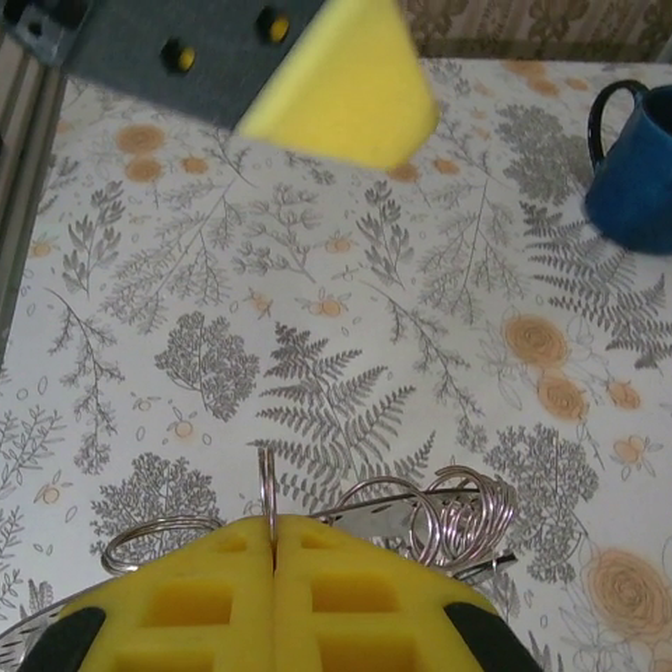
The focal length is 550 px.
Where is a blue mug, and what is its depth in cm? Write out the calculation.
Position in the image: (648, 192)
Opposite edges: (647, 88), (647, 252)
Apparent size = 252 - 88 = 164 px
Real size ≈ 11.1 cm
Distance from the camera = focal length · real size / apparent size = 550 · 11.1 / 164 = 37.2 cm
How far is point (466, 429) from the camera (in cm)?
30.1
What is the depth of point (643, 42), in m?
0.646
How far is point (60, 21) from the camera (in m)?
0.101
